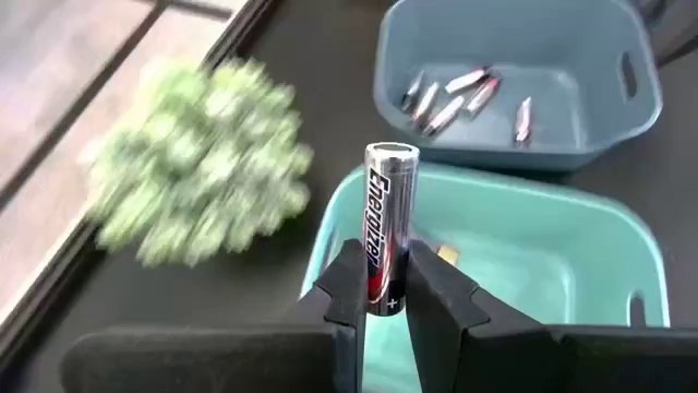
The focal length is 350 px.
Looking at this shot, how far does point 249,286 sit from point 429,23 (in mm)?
298

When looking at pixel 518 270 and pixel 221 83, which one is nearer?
pixel 221 83

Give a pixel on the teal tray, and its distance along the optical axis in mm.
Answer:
[611,257], 250 mm

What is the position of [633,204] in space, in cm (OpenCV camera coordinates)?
(24.5, 0.3, 30.6)

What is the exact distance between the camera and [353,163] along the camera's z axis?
0.345 m

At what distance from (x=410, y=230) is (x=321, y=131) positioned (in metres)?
0.281

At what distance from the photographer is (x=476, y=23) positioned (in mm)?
337

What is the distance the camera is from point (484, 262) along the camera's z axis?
0.982 ft

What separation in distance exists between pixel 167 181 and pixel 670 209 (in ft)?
1.322

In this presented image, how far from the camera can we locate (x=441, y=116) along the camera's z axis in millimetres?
343

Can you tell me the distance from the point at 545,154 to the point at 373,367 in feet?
0.703

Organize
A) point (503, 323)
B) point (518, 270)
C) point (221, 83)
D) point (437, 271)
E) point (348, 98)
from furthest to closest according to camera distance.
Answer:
point (348, 98) > point (518, 270) > point (221, 83) > point (437, 271) > point (503, 323)

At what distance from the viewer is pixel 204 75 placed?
0.234 m

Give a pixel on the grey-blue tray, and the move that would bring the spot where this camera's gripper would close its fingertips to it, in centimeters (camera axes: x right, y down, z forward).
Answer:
(611,39), offset (21.8, -16.1, 19.9)

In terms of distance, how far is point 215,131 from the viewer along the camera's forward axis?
0.235m

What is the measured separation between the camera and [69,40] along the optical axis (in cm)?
141.4

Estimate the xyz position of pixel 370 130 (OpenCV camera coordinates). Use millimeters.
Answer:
(18, -71, 358)

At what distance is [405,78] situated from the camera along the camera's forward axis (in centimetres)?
36.3

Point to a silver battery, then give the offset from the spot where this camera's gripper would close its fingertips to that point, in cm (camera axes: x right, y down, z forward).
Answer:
(389, 223), offset (0.0, -1.3, -1.5)

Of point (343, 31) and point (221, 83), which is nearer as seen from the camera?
point (221, 83)
